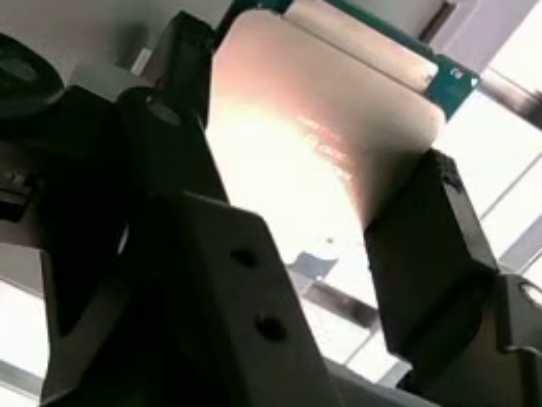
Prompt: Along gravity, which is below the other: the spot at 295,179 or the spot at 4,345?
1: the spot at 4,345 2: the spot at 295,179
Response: 1

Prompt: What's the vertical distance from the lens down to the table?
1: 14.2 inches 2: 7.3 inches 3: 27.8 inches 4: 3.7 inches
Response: 2

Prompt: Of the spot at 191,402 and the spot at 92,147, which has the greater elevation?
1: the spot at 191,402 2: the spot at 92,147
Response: 1

